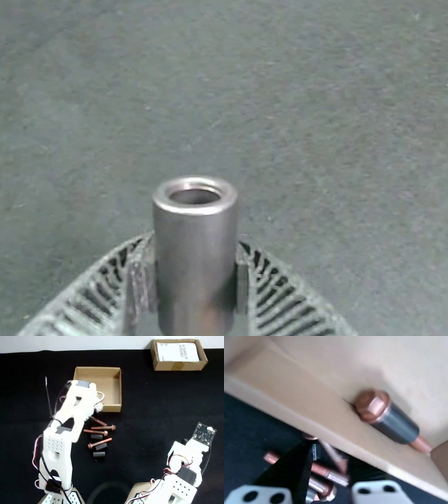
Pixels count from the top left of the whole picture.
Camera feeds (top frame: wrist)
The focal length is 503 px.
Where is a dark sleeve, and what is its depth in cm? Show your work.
Location: (196, 229)
Edge pixels: (156, 261), (235, 261)
Span in the image = 235 − 156 = 79 px
Real span ≈ 1.9 cm
Distance = focal length × real span / span in the image = 503 × 1.9 / 79 = 12.1 cm
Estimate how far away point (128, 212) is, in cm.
19.8
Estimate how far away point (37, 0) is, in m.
0.22
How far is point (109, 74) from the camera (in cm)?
21.4
